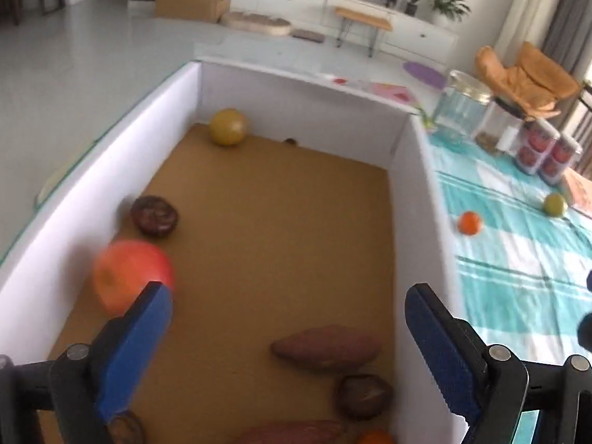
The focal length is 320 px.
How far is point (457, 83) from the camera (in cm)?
49.0
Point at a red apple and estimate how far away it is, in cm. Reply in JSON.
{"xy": [133, 275], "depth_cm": 21.1}
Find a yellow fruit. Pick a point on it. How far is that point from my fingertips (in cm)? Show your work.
Where the fingertips would meet: at (285, 281), depth: about 13.1 cm
Yellow fruit: at (228, 127), depth: about 39.2 cm
Forward = object depth - fingertip depth = 39.2 - 13.1 = 26.1 cm
Right of the fingertips: about -7.2 cm
Down from the fingertips: about -12.3 cm
Distance = sqrt(forward^2 + right^2 + down^2) = sqrt(26.1^2 + (-7.2)^2 + (-12.3)^2) = 29.7 cm
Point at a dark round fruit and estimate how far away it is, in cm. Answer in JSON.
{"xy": [364, 396], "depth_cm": 20.4}
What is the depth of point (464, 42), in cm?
234.6
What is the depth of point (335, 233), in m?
0.342
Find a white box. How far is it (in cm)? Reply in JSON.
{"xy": [425, 228], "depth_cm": 26.5}
